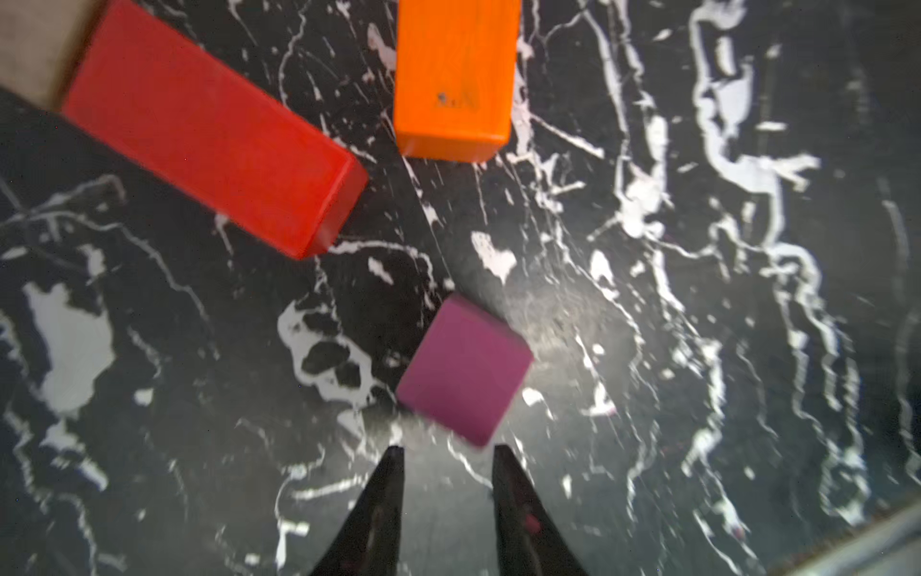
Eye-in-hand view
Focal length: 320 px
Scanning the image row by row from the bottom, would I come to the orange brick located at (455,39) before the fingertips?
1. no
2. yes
1
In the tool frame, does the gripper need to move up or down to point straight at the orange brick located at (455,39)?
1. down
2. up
2
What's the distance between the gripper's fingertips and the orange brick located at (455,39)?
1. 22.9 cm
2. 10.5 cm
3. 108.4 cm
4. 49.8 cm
2
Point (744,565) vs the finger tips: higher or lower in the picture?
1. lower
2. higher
1
